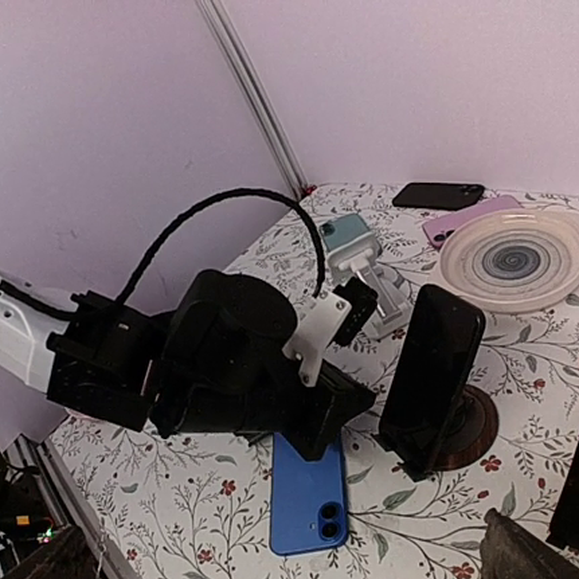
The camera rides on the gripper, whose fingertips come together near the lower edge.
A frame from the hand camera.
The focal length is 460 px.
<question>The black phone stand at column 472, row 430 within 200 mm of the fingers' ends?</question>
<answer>no</answer>
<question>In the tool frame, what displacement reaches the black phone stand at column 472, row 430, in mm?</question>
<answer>167 mm to the right, then 157 mm down, then 229 mm forward</answer>
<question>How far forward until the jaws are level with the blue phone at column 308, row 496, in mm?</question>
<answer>224 mm</answer>
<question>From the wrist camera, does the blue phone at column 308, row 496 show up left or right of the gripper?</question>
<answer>right</answer>
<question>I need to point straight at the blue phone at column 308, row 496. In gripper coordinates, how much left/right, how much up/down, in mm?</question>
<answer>24 mm to the right, then 223 mm down</answer>
